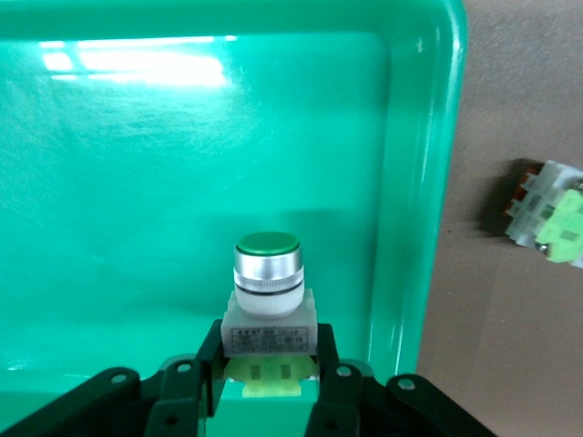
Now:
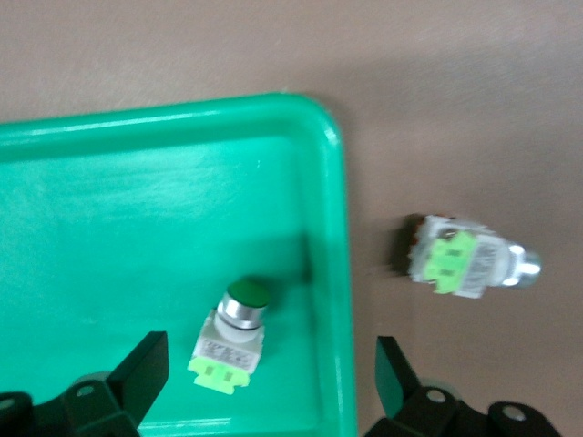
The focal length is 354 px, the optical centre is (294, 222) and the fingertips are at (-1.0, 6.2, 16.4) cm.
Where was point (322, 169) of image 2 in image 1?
[430, 78]
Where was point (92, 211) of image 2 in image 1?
[109, 119]
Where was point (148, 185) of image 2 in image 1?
[181, 88]
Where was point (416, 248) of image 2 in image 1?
[523, 202]
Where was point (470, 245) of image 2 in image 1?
out of view
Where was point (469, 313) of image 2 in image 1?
[576, 291]
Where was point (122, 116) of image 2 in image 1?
out of view
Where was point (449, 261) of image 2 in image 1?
[578, 221]
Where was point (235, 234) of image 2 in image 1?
[289, 165]
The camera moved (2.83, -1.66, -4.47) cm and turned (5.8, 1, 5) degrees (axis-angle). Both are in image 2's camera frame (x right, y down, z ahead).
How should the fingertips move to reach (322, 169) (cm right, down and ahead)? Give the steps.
Same point in image 1: (430, 78)
Lens distortion: small
Without the rotation = (430, 78) rotated by (-5.8, -1, -5) degrees = (407, 109)
Parallax in x = 407 − 322 = 85 px
Pixels from centre = 407 − 294 = 113 px
Depth = (focal length × move right − pixels from centre × move ahead) / parallax = (354 × 2.83 − 113 × (-4.47)) / 85 = (1001.82 − (-505.11)) / 85 = 1506.93 / 85 = 17.7 cm
Right of the camera = (x − centre x) × depth / focal length = (322 − 294) × 17.7 / 354 = 1.4 cm
Down from the camera = (y − centre y) × depth / focal length = (169 − 222) × 17.7 / 354 = -2.6 cm
Offset = (right, down, depth) − fingertips = (1.4, -2.6, 17.7) − (-1.0, 6.2, 16.4) = (2.4, -8.8, 1.3) cm
Would closing now pinch that exact spot? no
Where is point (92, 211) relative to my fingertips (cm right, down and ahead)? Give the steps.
Same point in image 1: (109, 119)
Lens distortion: small
Without the rotation = (109, 119) rotated by (-5.8, -1, -5) degrees = (99, 172)
Parallax in y = 172 − 211 = -39 px
Pixels from centre = 172 − 222 = -50 px
Depth = (focal length × move down − pixels from centre × move ahead) / parallax = (354 × (-1.66) − (-50) × (-4.47)) / (-39) = (-587.64 − 223.5) / (-39) = -811.14 / (-39) = 20.8 cm
Right of the camera = (x − centre x) × depth / focal length = (92 − 294) × 20.8 / 354 = -11.9 cm
Down from the camera = (y − centre y) × depth / focal length = (211 − 222) × 20.8 / 354 = -0.6 cm
Offset = (right, down, depth) − fingertips = (-11.9, -0.6, 20.8) − (-1.0, 6.2, 16.4) = (-10.9, -6.8, 4.4) cm
Would closing now pinch that exact spot? no
